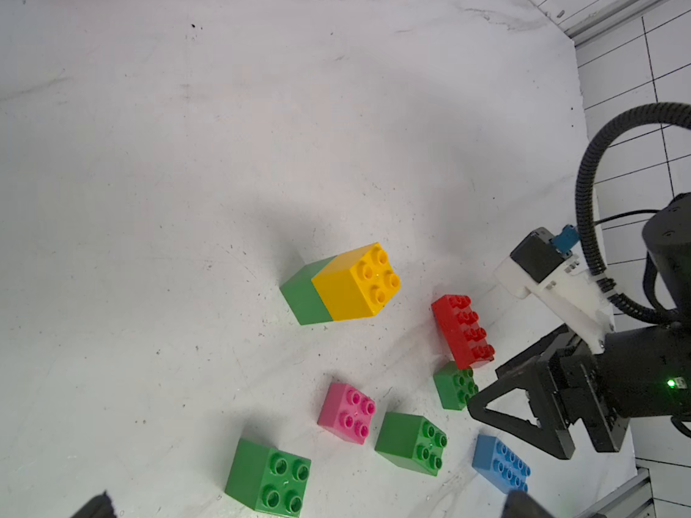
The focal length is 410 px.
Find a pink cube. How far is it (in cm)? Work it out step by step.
Position in the image: (347, 413)
Edges: (323, 403), (370, 421)
Apparent size = √((370 - 323)² + (421 - 403)²) = 50 px
Actual size ≈ 3.8 cm
Depth = focal length · actual size / apparent size = 410 · 3.8 / 50 = 31.2 cm
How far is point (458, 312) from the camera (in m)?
0.383
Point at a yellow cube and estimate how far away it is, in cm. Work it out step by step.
Position in the image: (354, 283)
Edges: (323, 301), (390, 267)
Apparent size = √((390 - 323)² + (301 - 267)²) = 75 px
Actual size ≈ 4.7 cm
Depth = focal length · actual size / apparent size = 410 · 4.7 / 75 = 25.7 cm
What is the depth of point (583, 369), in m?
0.281
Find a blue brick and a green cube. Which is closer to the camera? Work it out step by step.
Blue brick: pixel (493, 459), depth ≈ 38.8 cm
Green cube: pixel (269, 474), depth ≈ 23.0 cm
Compare the depths: 23.0 < 38.8
Closer to the camera: green cube
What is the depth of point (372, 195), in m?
0.374
